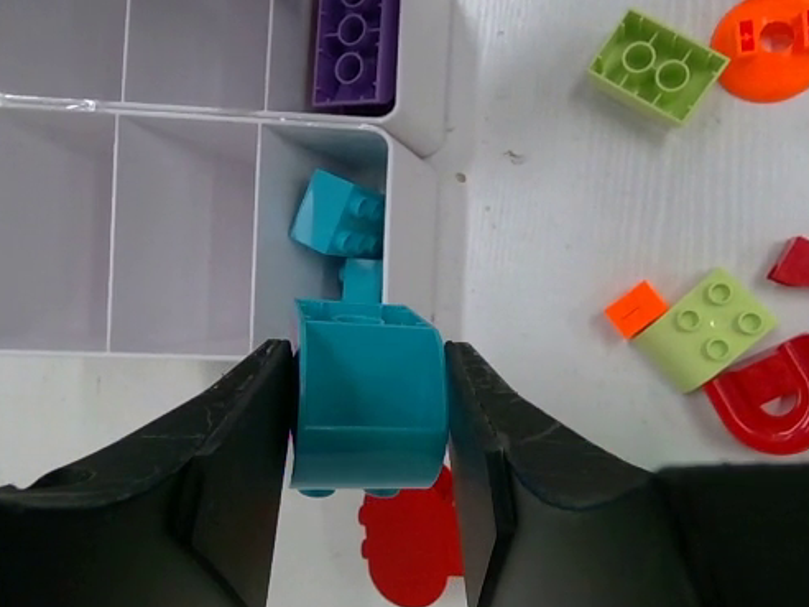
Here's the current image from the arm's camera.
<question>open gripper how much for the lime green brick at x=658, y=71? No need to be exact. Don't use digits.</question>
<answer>forty-seven millimetres</answer>
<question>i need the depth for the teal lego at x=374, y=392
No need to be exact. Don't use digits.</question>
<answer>one hundred thirty-four millimetres</answer>
